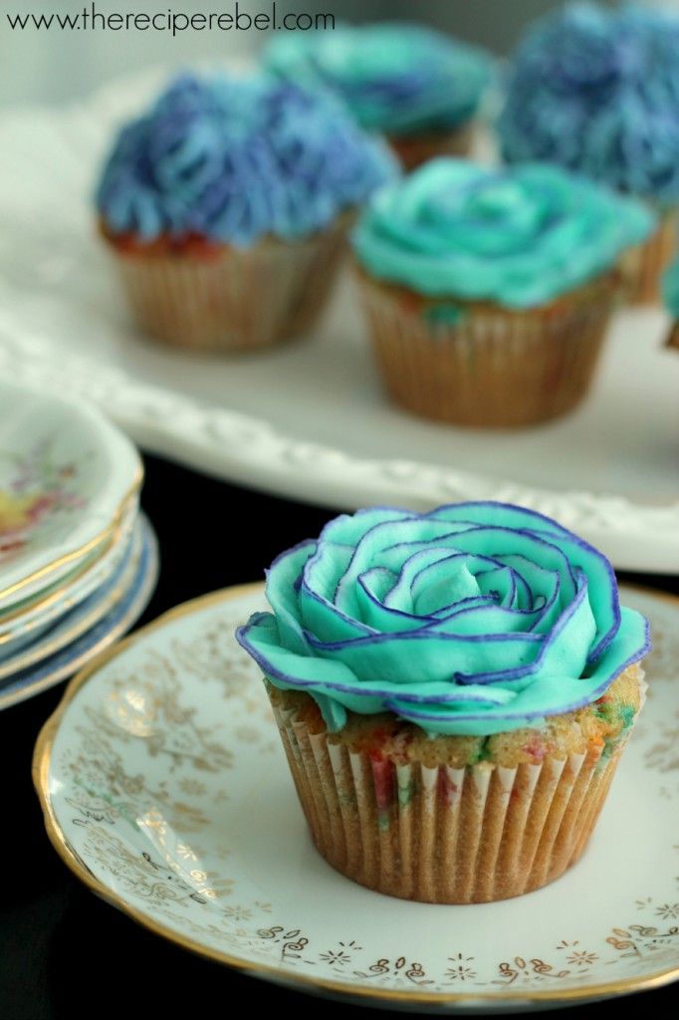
How far from the camera would you say the cupcake on plate near (x=451, y=695) is?
36.9cm.

I need the actual distance from the cupcake on plate near (x=451, y=695) to the buttercream frosting swirl near (x=444, y=620), not the on-screen one.
1.4cm.

Estimate how far from the lens the white paper cupcake liner near (x=444, y=817) is.
38.8cm.

Work out whether the dark blue frosting cupcake near (x=238, y=164) or the buttercream frosting swirl near (x=444, y=620) is the more distant one.
The dark blue frosting cupcake.

How far does pixel (x=675, y=427) lie from the point of view of this shot?
60.4cm.

Identify the one closer to the camera: pixel (x=585, y=34) or pixel (x=481, y=225).
Pixel (x=481, y=225).

Give me the depth of pixel (x=169, y=446).
54.7cm.

